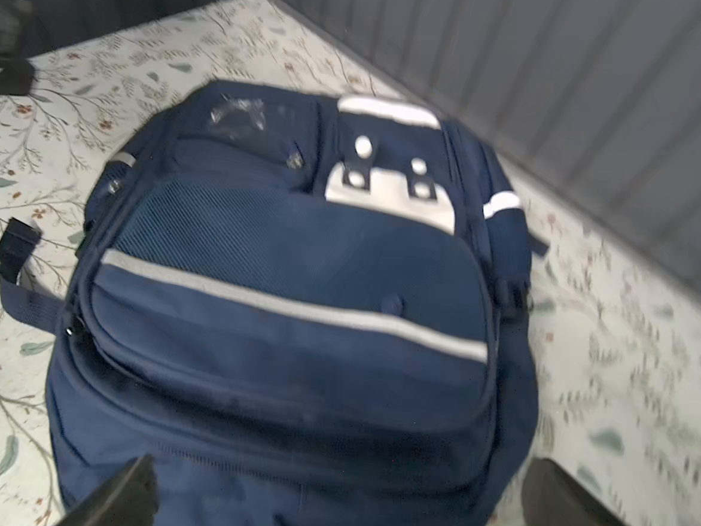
Prompt: How far is the surface at [94, 209] from where the picture was taken?
Response: 31.6 cm

Prompt: How far is the surface at [509, 91] from where the picture was taken?
Response: 50.6 cm

Prompt: How far is the surface at [375, 435] from where the picture was taken?
Response: 20.7 cm

Prompt: How far is the surface at [630, 75] from where the picture was taken?
Response: 41.1 cm

Prompt: How far is the surface at [131, 204] from where the picture was taken?
Response: 24.8 cm

Prompt: How far is the surface at [255, 519] from where the picture was taken?
Response: 18.7 cm

Prompt: the camera and the surface at [627, 464] more than 20 cm apart?
Response: yes

Prompt: Estimate, in the real 3D scene, the distance from the surface at [630, 75] to the surface at [255, 519].
Response: 49.2 cm

